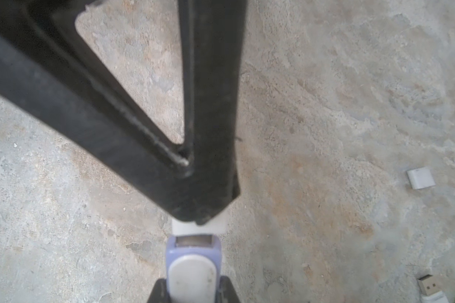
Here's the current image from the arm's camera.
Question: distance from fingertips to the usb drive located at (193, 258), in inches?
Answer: 1.0

